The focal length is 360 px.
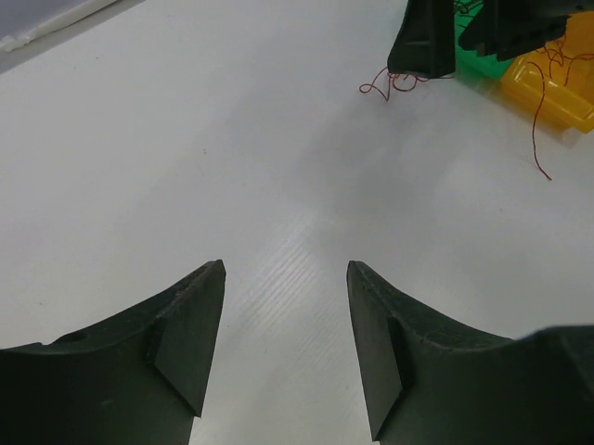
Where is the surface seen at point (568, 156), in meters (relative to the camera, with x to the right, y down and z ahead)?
(0.325, -0.087, 0.434)

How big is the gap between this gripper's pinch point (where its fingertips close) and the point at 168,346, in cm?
6.8

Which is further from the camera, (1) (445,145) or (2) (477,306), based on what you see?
(1) (445,145)

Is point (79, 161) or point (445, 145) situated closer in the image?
point (79, 161)

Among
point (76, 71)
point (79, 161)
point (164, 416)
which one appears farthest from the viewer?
point (76, 71)

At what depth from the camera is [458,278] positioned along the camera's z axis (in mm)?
343

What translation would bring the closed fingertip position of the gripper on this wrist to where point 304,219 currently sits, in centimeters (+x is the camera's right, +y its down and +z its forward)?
(1.1, -2.4, 19.0)

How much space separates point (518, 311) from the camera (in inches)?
13.39

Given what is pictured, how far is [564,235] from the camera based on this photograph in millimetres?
387

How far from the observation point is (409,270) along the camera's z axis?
33.8 centimetres

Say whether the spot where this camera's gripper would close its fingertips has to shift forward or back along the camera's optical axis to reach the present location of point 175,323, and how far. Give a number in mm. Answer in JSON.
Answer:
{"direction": "back", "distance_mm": 57}

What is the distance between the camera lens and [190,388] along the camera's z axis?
0.104 meters

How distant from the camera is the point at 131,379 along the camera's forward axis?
0.068 metres

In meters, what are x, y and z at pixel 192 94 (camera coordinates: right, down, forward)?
(-0.111, -0.139, 0.375)

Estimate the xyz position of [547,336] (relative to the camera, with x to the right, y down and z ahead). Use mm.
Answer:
(25, 11, 36)

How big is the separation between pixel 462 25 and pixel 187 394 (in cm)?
55.9

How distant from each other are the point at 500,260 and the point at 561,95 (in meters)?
0.217

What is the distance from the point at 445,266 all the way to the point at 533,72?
261 mm

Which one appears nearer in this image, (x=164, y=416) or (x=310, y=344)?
(x=164, y=416)

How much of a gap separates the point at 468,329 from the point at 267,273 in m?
0.242

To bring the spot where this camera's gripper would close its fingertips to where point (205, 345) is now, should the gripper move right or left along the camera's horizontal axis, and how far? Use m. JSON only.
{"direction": "left", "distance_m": 0.025}

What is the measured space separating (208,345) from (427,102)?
0.401 meters

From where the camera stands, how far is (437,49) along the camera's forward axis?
0.812ft

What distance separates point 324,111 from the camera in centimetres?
39.5

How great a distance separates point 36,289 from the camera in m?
0.276

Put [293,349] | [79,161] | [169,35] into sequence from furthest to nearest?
[169,35] → [79,161] → [293,349]

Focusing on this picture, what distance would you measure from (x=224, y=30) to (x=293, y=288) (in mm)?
313
